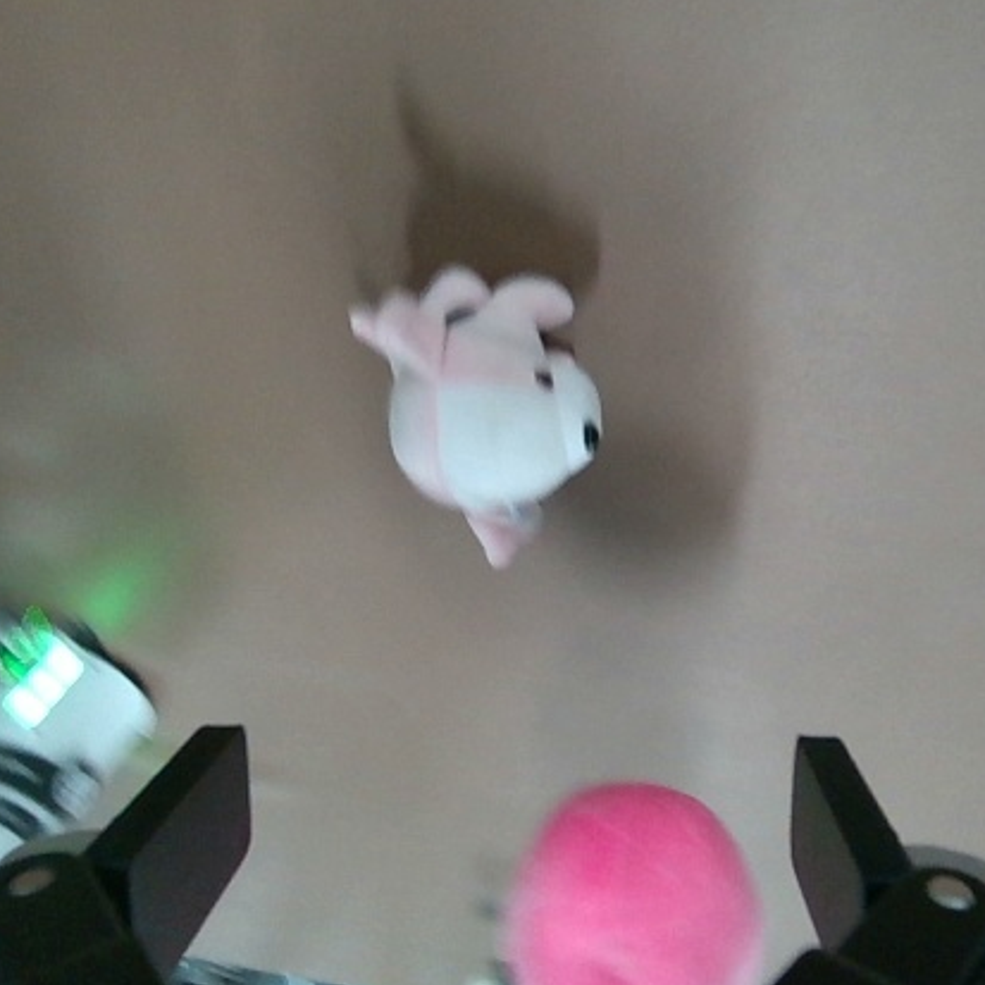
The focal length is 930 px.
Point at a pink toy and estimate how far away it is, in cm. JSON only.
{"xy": [494, 413], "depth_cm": 55.6}
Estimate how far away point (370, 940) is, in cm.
128.0
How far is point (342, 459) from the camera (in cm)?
70.3
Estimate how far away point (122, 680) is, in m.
0.927
